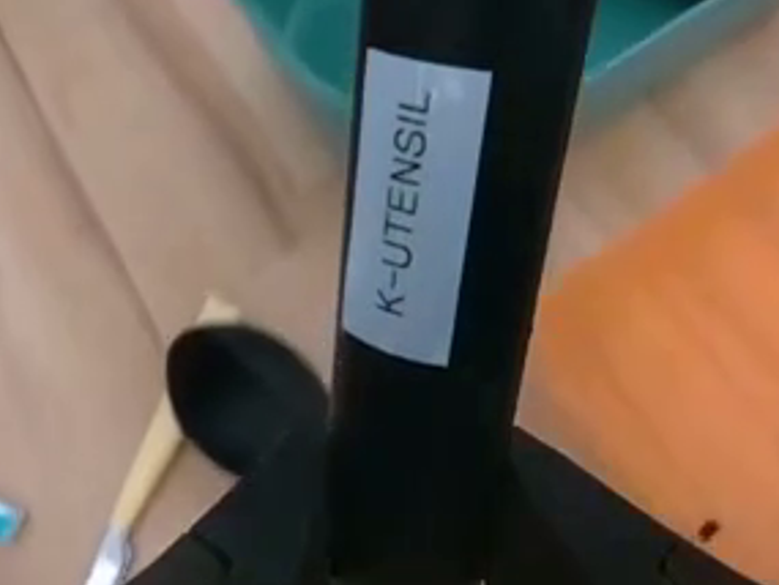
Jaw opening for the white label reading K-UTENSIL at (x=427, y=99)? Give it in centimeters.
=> Around 1.1cm across.
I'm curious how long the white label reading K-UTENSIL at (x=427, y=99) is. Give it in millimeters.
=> 27mm end to end.
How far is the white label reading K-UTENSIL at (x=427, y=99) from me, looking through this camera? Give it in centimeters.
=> Its depth is about 7.6cm.
